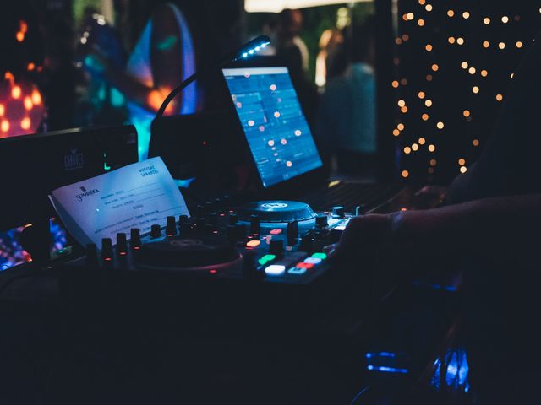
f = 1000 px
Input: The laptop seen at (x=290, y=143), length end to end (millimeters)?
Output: 408 mm
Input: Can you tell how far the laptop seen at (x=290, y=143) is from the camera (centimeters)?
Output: 209.5 cm
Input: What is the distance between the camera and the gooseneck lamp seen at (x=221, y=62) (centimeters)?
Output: 187.4 cm
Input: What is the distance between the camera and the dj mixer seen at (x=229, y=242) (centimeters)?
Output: 155.6 cm
